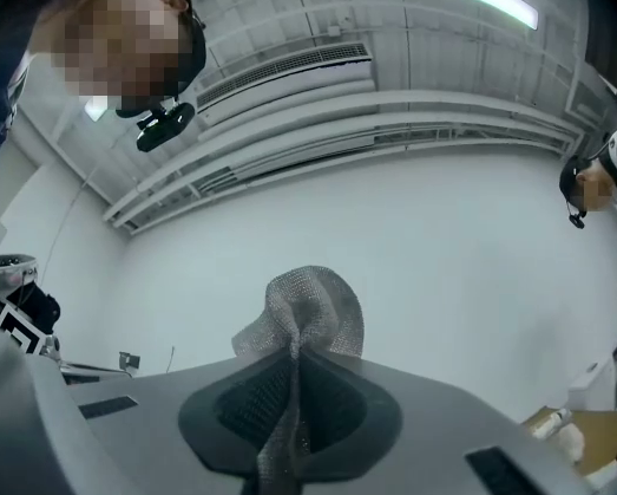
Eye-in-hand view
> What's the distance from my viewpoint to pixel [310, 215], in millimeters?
The depth is 1243 mm.
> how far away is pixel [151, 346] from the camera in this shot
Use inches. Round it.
37 in from the camera.
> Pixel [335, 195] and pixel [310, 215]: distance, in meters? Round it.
About 0.25 m.
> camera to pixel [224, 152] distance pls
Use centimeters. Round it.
Its depth is about 134 cm.
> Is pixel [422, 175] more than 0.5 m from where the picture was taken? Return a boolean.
true
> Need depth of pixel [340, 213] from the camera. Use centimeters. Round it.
It's 119 cm away.
